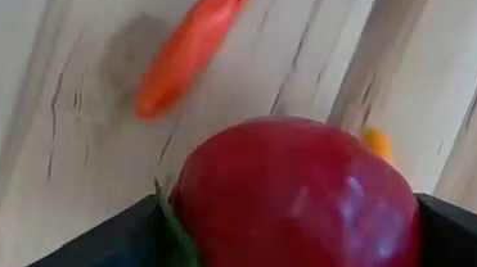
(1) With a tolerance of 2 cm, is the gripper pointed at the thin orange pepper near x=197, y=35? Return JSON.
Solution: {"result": false}
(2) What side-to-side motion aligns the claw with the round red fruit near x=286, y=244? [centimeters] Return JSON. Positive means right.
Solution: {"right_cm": -0.5}
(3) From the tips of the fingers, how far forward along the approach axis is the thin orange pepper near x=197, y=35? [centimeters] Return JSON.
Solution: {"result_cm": 3.0}
